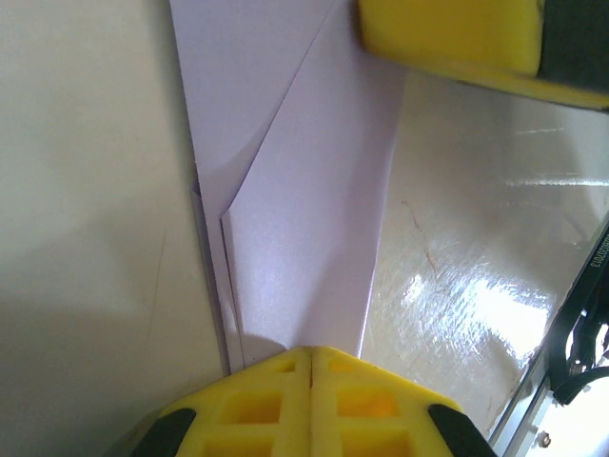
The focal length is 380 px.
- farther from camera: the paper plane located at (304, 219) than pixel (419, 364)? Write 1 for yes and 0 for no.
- 0
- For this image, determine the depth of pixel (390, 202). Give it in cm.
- 10.9 cm.
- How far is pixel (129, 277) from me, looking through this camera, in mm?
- 65 mm.
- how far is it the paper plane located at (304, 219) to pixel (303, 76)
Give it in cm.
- 3.2 cm.
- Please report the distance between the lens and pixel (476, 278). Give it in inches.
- 6.1 in.
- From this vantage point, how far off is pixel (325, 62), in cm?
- 8.6 cm.
